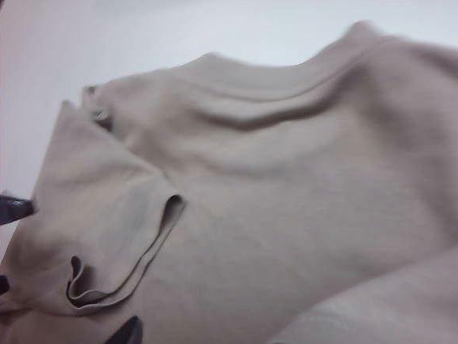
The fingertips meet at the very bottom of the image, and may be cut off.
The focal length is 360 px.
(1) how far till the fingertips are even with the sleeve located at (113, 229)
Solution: Approximately 17.3 cm.
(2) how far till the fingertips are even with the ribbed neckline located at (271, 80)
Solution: Approximately 19.4 cm.
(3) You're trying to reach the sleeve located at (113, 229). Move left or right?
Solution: Left.
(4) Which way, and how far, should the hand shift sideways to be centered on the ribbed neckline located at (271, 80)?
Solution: That's 1.9 cm right.
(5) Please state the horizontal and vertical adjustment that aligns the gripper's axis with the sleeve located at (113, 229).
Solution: Move the gripper 11.0 cm left and 10.5 cm down.
